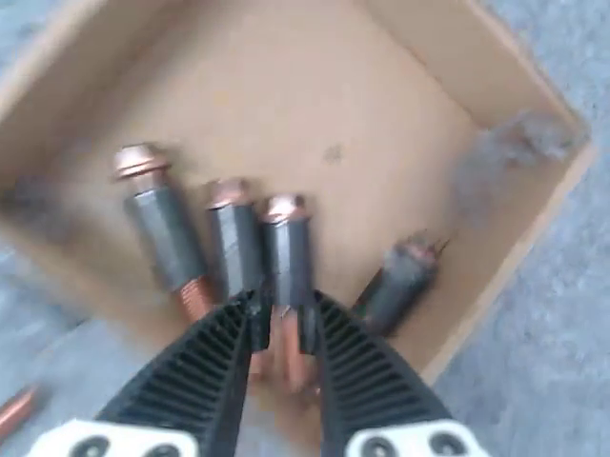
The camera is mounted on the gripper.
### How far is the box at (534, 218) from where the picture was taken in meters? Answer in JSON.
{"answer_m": 0.154}

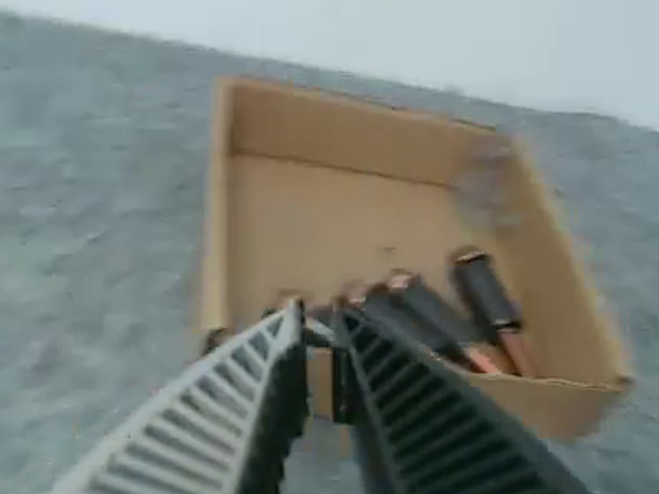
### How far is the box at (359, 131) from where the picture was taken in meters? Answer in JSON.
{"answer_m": 0.339}

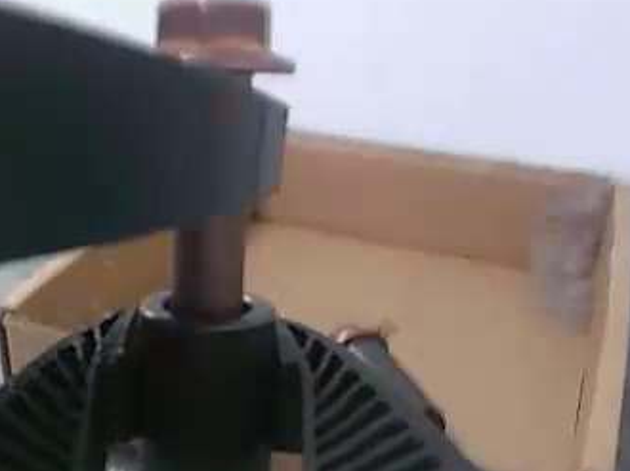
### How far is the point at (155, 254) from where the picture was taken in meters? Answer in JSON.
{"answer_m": 0.288}

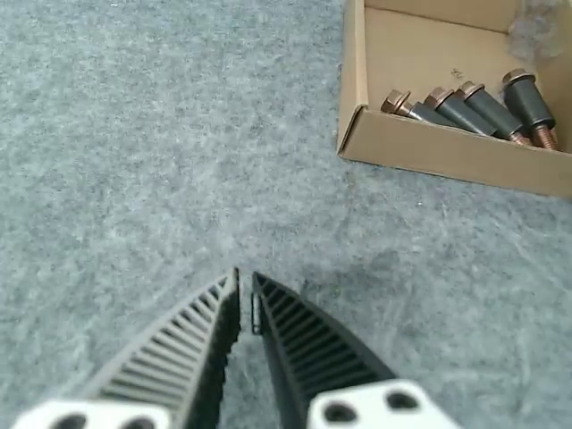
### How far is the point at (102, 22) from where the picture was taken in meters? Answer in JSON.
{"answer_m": 0.248}

